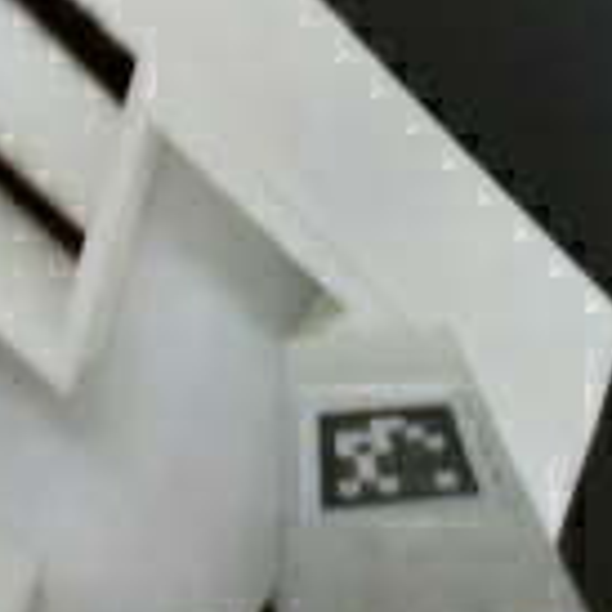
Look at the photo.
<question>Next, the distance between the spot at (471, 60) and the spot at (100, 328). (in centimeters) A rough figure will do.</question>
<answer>approximately 9 cm</answer>
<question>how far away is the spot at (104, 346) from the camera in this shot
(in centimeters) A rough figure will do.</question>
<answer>approximately 17 cm</answer>
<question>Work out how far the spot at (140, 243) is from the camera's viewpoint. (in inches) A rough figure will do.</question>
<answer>approximately 6 in</answer>
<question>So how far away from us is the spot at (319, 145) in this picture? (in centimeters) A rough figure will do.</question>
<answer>approximately 13 cm</answer>
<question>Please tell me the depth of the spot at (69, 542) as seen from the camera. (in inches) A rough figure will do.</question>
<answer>approximately 7 in</answer>
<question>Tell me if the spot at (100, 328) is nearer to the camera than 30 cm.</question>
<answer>yes</answer>
